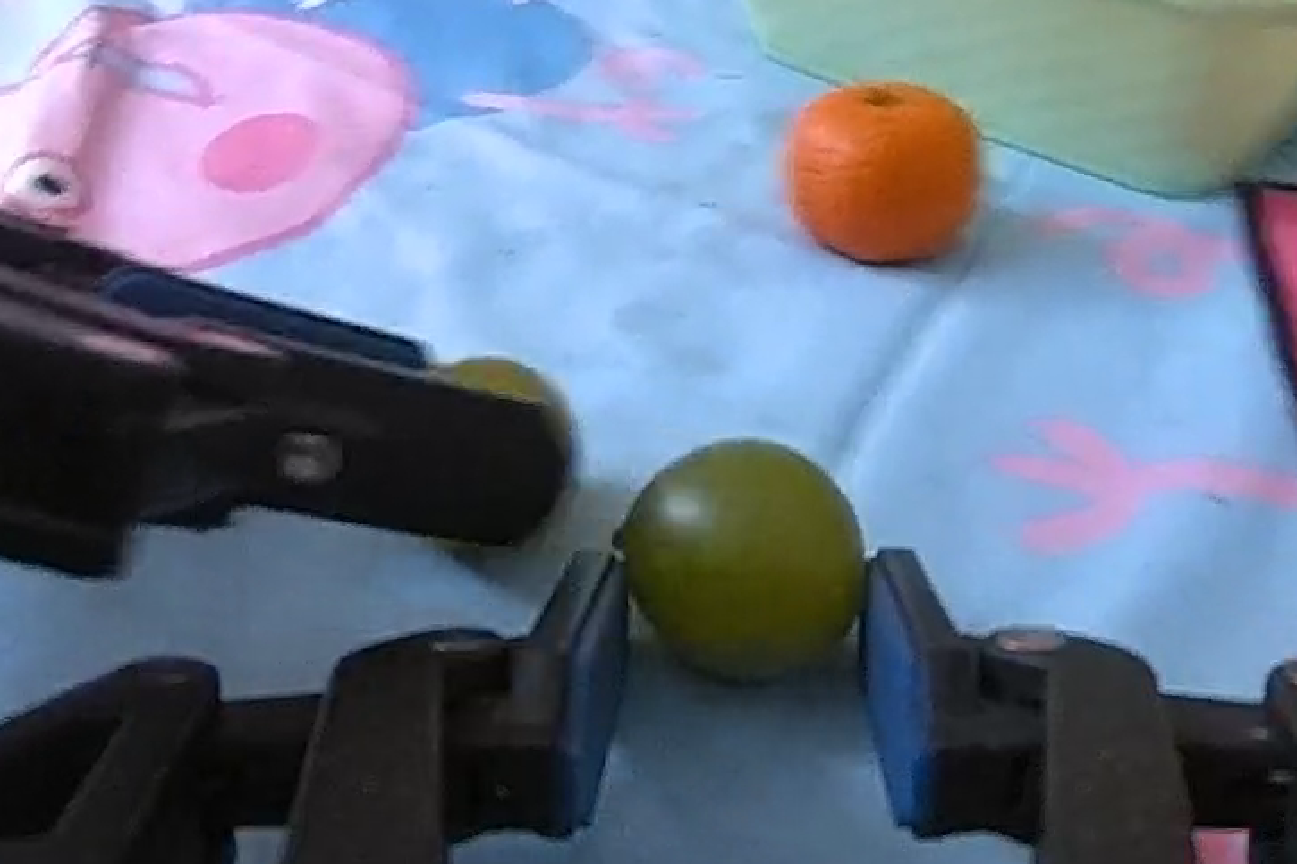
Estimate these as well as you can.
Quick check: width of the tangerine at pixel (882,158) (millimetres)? 37 mm
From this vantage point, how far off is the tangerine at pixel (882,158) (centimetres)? 24.2 cm
